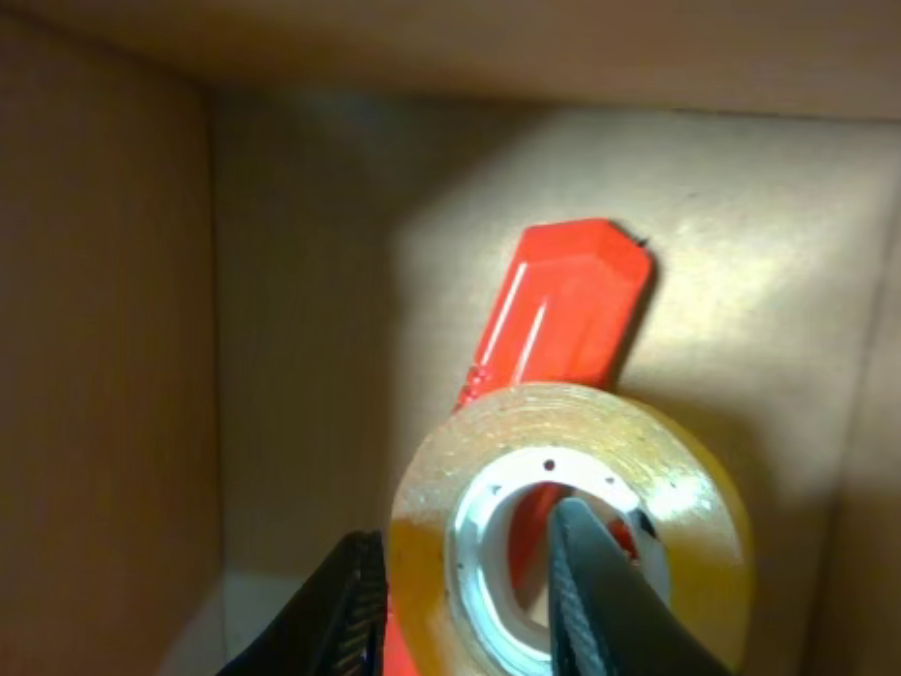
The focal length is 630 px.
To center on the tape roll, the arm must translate right.
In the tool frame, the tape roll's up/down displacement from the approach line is 16 mm up.
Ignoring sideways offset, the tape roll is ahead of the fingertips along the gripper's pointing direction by 15 mm.
